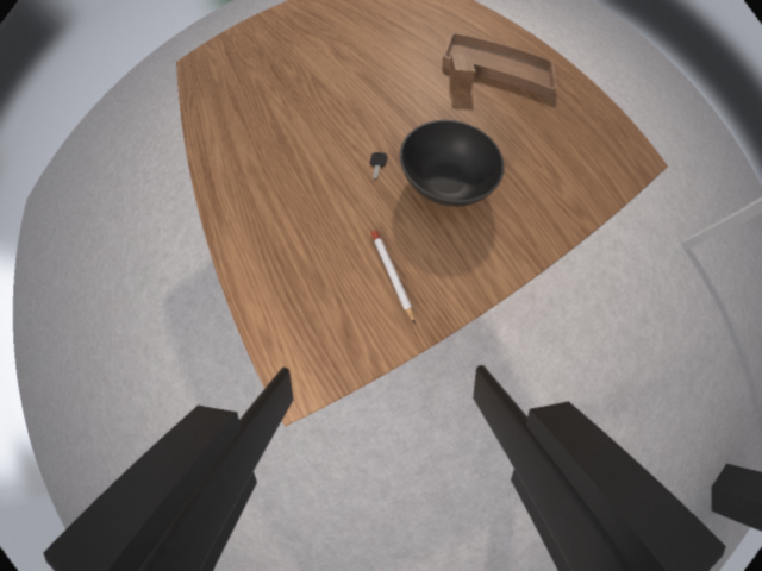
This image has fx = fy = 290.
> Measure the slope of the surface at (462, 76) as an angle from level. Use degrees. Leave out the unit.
88
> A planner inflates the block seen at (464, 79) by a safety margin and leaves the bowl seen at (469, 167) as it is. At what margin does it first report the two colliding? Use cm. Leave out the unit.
13
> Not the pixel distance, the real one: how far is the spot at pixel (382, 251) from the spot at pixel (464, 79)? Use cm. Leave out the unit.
32
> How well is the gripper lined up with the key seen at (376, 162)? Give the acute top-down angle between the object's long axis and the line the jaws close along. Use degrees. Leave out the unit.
79
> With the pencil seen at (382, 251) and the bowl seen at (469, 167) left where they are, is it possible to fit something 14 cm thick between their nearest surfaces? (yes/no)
no
